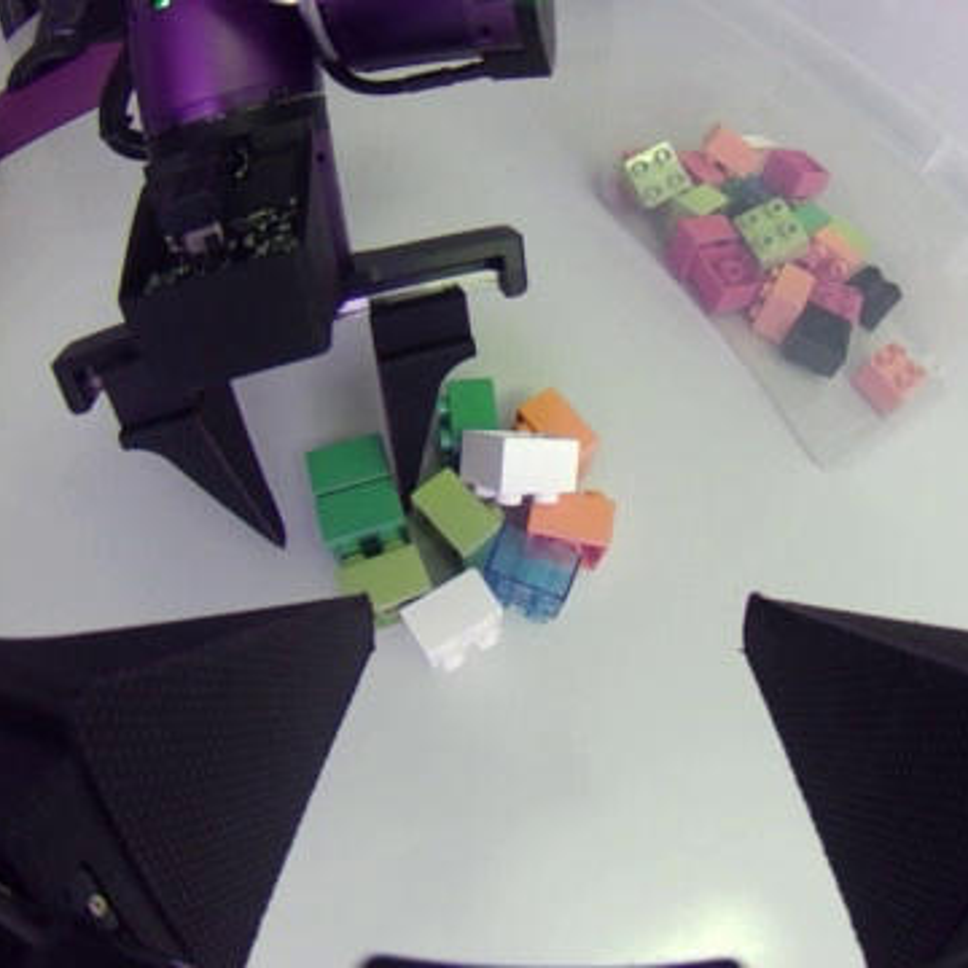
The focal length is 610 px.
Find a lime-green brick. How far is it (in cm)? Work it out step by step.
Position in the image: (463, 520)
Opposite edges: (430, 481), (488, 548)
Apparent span = sqrt((488 - 430)^2 + (548 - 481)^2) = 89 px
Actual span ≈ 3.4 cm
Distance = focal length * actual span / apparent span = 610 * 3.4 / 89 = 23.3 cm
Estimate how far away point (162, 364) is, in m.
0.108
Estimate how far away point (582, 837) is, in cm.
19.9
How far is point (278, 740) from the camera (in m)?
0.069
